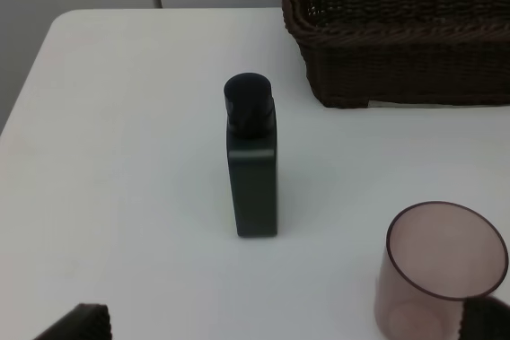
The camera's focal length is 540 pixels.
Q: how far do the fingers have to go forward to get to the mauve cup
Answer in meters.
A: 0.203 m.
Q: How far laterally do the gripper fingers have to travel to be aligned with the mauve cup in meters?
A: Right 0.111 m.
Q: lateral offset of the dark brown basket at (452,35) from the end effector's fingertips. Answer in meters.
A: Right 0.145 m.
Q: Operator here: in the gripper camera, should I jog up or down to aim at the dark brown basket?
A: Up.
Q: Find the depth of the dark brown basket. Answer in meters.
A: 0.442 m.
